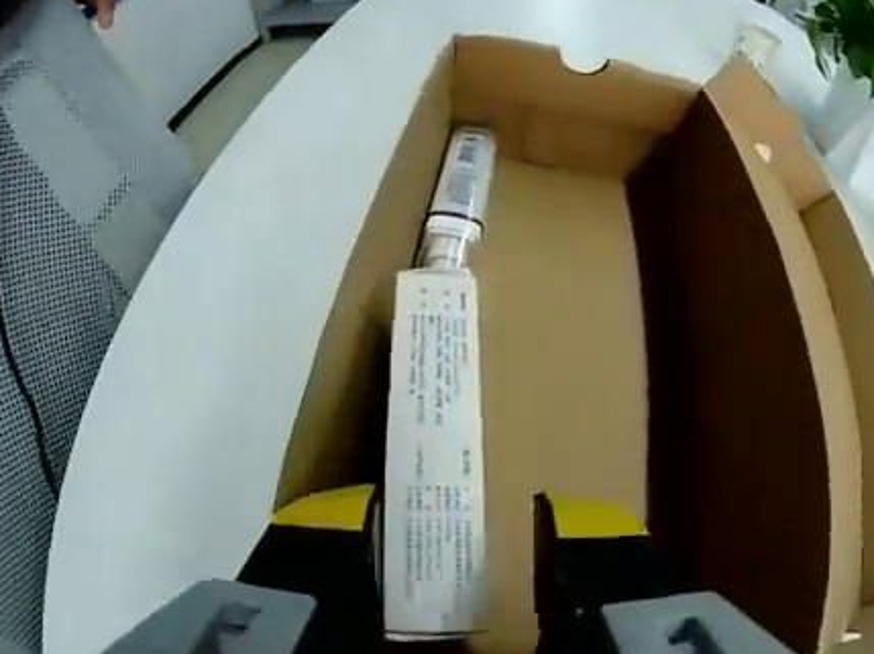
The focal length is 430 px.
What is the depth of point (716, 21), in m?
0.621
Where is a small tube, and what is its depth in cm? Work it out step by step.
Position in the image: (455, 219)
Edge pixels: (434, 193), (486, 205)
Span in the image = √((486 − 434)² + (205 − 193)²) = 53 px
Physical span ≈ 2.7 cm
Distance = focal length × physical span ÷ span in the image = 430 × 2.7 ÷ 53 = 21.9 cm
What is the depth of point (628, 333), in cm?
21.3
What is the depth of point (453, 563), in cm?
9.1
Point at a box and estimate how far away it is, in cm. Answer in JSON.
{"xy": [691, 371], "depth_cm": 18.1}
